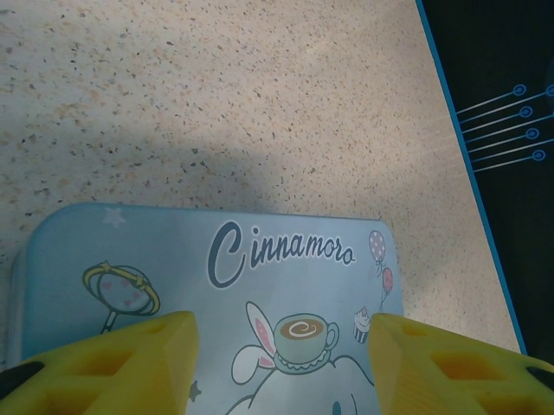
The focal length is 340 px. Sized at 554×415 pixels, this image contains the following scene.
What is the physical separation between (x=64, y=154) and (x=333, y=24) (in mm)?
303

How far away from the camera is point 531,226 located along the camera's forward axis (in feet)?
1.864

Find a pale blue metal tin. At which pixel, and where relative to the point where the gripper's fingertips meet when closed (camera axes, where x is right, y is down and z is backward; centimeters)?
(79, 243), offset (-5.1, -2.5, 0.9)

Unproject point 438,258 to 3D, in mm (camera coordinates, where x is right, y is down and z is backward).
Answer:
(199, 64, -413)

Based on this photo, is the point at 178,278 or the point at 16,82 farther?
the point at 16,82

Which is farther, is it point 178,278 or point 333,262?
point 333,262

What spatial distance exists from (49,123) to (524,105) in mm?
647

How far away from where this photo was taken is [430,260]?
15.61 inches

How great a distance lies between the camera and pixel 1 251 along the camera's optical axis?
0.134 m

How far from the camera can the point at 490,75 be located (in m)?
0.561

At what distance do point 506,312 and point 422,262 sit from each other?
0.298 metres

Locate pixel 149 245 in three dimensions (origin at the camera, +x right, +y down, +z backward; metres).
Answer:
(-0.036, 0.011, -0.094)

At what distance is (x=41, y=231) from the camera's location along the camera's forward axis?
80mm

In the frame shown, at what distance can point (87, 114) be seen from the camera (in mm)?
168

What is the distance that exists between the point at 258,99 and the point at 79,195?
0.145 meters

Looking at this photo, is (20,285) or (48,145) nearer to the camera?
(20,285)

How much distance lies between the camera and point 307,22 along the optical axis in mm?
318

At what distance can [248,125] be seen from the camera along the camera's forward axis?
9.47 inches
